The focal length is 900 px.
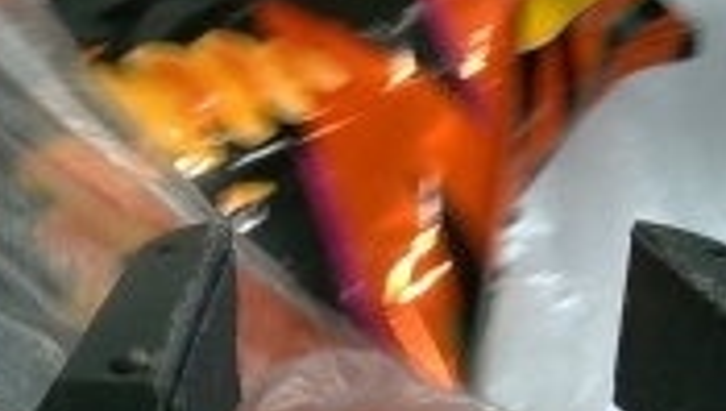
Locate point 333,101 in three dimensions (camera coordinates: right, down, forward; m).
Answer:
(-0.005, -0.016, 0.142)

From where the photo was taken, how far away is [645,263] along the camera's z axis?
0.320 ft

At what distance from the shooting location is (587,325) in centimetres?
20.6

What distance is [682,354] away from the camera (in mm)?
89

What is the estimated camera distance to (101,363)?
7.1 centimetres

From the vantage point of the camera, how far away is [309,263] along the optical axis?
13.2cm

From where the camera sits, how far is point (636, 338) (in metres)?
0.100

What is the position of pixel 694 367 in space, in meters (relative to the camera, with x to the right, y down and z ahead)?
(0.032, 0.016, 0.086)

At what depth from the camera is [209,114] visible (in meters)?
0.138

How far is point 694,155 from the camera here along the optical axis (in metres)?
0.242

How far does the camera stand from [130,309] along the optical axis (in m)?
0.080
